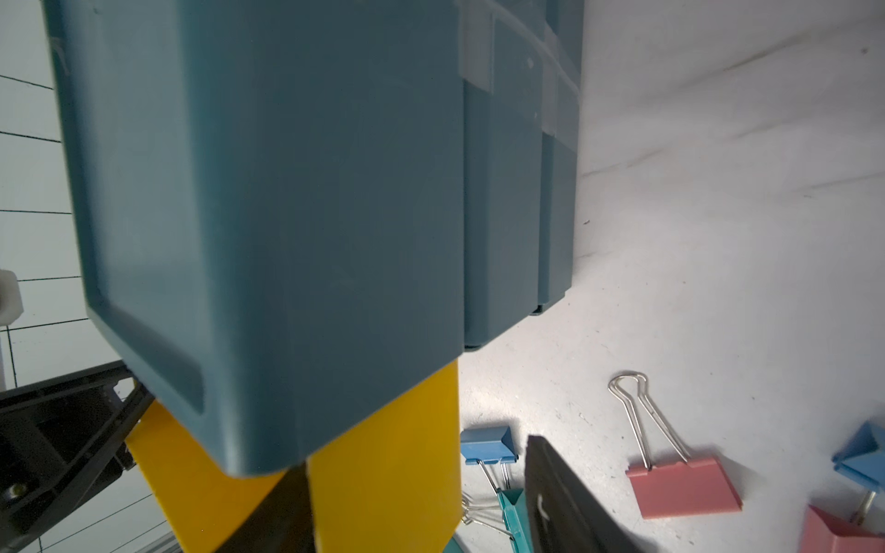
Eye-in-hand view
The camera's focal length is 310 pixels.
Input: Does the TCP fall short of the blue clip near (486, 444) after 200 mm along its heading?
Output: No.
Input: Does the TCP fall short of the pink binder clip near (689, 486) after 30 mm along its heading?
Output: Yes.
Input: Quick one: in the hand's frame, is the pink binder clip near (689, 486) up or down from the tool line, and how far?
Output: The gripper should go 10.1 cm down.
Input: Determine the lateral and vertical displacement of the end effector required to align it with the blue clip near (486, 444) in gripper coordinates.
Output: It's 4.5 cm right and 14.6 cm down in the gripper's frame.
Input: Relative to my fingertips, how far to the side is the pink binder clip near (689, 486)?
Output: Maybe 15.5 cm right.
